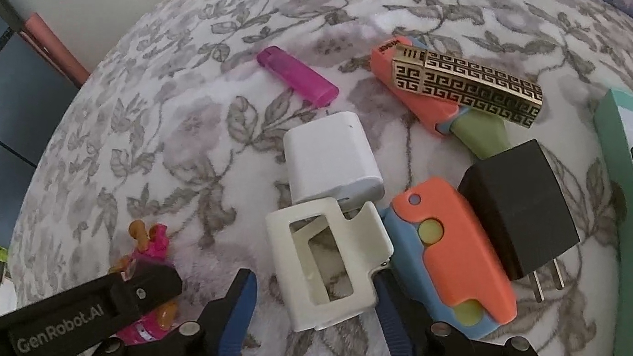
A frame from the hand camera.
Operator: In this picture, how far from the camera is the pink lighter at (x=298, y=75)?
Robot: about 18.1 centimetres
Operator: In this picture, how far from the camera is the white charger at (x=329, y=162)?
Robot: about 12.6 centimetres
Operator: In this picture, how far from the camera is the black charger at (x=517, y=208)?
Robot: about 9.0 centimetres
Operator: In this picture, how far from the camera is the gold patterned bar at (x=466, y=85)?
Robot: about 11.1 centimetres
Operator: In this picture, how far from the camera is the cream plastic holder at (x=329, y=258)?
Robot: about 13.4 centimetres
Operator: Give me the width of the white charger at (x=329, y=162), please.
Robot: about 4.1 centimetres
